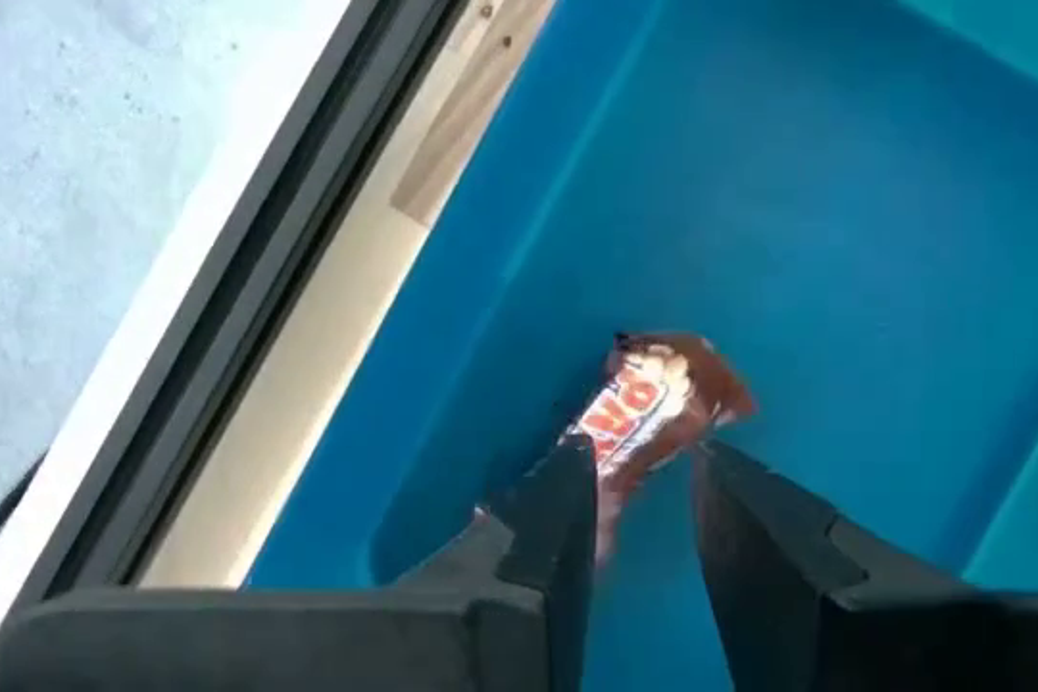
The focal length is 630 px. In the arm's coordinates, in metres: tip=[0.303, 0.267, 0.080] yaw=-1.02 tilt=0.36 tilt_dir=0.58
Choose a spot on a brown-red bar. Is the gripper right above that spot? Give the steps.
Brown-red bar: at (644, 408)
Spot straight below the gripper: (630, 428)
Gap right in the picture ≈ 0.005 m
Gap up in the picture ≈ 0.005 m
Picture right, in the arm's axes = (cos(yaw), sin(yaw)) = (cos(-1.02), sin(-1.02)) = (0.523, -0.852)
Picture up, in the arm's axes = (-sin(yaw), cos(yaw)) = (0.852, 0.523)
Move = gap right · picture right + gap up · picture up = 0.005 · (0.523, -0.852) + 0.005 · (0.852, 0.523) = (0.007, -0.002) m
Goal = tip + move = (0.303, 0.267) + (0.007, -0.002) = (0.310, 0.265) m
Distance to move = √(0.007² + (-0.002)²) = 0.007 m
Lined up (within 0.02 m)? 0.007 < 0.02, so yes
